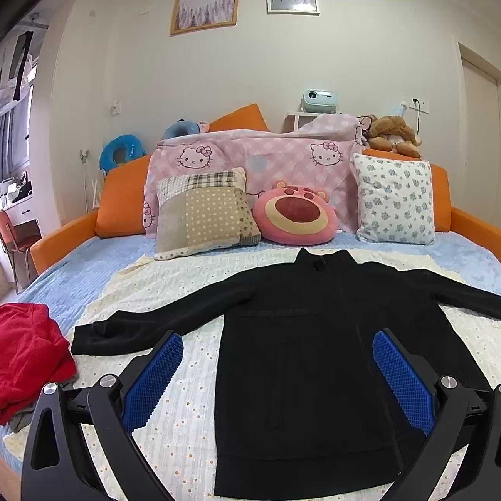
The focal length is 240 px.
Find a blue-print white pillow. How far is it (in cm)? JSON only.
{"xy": [396, 204], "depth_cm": 90.4}
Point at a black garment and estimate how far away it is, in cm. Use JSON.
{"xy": [308, 420], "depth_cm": 28.5}
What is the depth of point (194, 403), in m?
0.321
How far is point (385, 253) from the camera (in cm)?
83.5
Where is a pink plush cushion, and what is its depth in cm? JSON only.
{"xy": [289, 214], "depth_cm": 88.6}
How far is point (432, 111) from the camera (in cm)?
111.4
